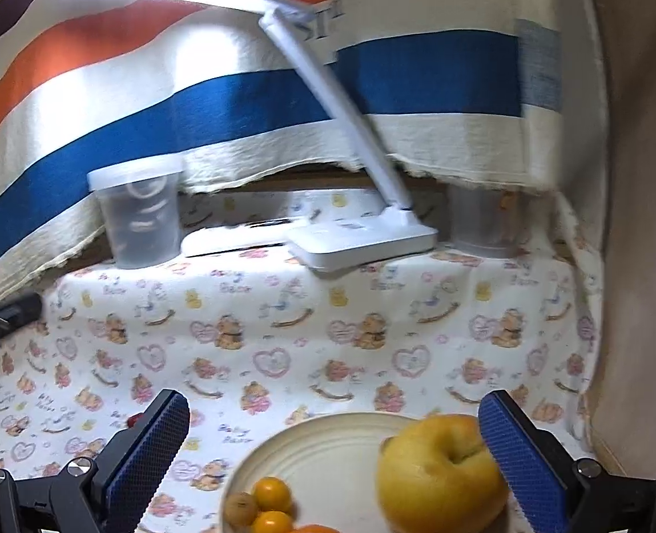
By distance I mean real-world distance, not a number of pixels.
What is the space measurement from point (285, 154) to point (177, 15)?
199mm

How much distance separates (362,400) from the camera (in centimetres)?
32.2

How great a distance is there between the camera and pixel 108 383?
332 millimetres

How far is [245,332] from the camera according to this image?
0.32 metres

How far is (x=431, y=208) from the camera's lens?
1.109ft

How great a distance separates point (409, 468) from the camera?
0.555 feet

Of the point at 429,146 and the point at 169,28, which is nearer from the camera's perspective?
the point at 429,146

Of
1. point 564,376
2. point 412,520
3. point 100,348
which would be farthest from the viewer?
point 100,348

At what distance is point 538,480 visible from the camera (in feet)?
0.20

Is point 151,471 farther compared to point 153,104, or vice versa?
point 153,104

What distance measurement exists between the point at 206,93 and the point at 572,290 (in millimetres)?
404

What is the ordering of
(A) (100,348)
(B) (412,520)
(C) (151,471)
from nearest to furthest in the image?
(C) (151,471) → (B) (412,520) → (A) (100,348)

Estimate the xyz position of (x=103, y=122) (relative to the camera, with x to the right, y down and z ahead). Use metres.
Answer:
(-0.253, -0.167, 0.313)

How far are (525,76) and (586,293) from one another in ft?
0.69

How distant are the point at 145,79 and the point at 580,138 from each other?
0.48m

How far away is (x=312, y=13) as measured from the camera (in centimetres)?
23.2

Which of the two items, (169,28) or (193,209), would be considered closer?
(169,28)

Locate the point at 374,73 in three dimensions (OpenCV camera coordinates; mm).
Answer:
(36, -155, 248)

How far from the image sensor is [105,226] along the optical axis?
0.32 m

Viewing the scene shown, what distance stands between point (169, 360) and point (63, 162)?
9.45 inches

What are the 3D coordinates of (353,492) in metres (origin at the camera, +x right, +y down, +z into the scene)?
(0.018, 0.167, 0.221)

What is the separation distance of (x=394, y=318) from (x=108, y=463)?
0.881 ft

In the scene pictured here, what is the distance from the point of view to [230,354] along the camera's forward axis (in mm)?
322
